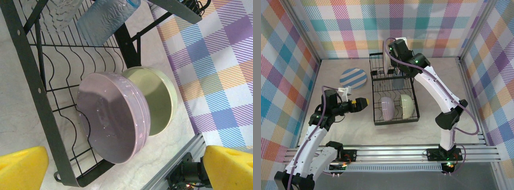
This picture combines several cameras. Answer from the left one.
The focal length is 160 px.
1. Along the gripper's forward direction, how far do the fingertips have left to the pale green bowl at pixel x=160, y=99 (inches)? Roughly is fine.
10 in.
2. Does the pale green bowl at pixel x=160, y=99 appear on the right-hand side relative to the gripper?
Yes.
